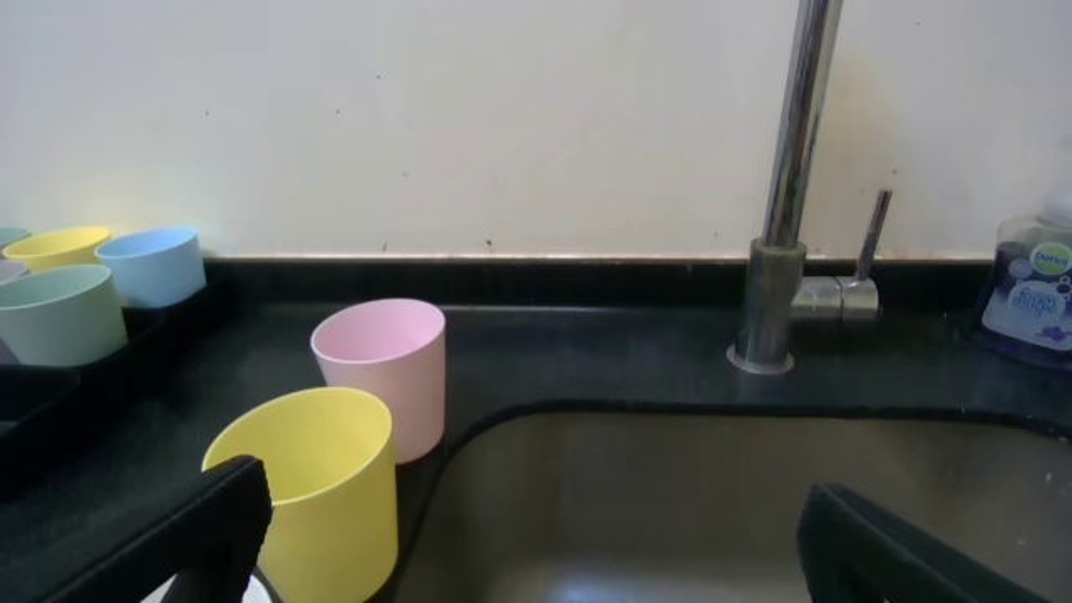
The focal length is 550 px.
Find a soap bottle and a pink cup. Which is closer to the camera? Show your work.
Soap bottle: pixel (1030, 288), depth: about 34.7 cm
Pink cup: pixel (381, 372), depth: about 26.7 cm
Comparison: 26.7 < 34.7
Closer to the camera: pink cup
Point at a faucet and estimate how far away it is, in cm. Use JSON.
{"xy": [786, 200], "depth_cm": 33.6}
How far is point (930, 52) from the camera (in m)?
0.376
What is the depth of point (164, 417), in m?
0.339
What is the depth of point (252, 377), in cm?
37.3
